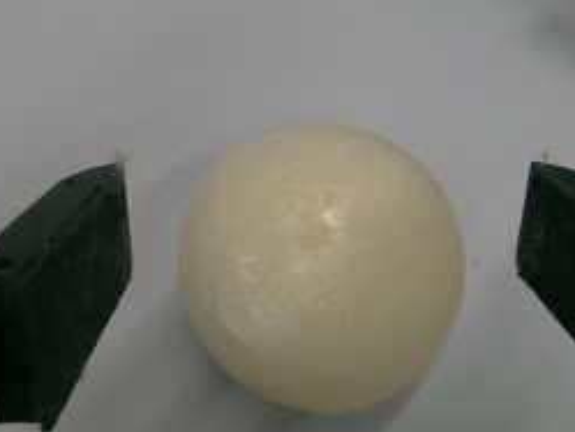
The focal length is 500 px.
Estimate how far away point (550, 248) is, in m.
0.09
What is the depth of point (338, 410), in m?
0.11
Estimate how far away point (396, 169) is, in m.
0.12
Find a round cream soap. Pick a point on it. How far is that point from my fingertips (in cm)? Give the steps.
Where the fingertips would meet: pixel (315, 195), depth ≈ 11.4 cm
Round cream soap: pixel (322, 241), depth ≈ 11.0 cm
Ahead = object depth - fingertip depth = 11.0 - 11.4 = -0.4 cm
Right of the fingertips ≈ 0.1 cm
Down from the fingertips ≈ 1.0 cm
Straight-line distance = sqrt(ahead^2 + right^2 + down^2) = sqrt((-0.4)^2 + 0.1^2 + 1.0^2) = 1.1 cm
